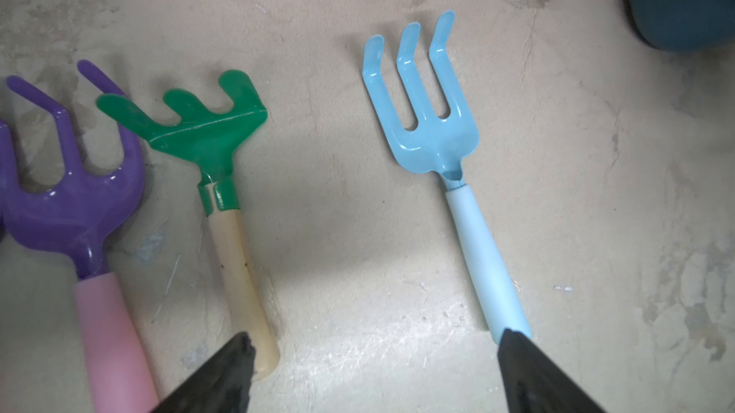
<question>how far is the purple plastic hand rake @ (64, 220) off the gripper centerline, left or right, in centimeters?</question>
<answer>17.7 cm left</answer>
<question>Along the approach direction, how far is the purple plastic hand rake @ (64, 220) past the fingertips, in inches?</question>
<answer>About 2.6 in</answer>
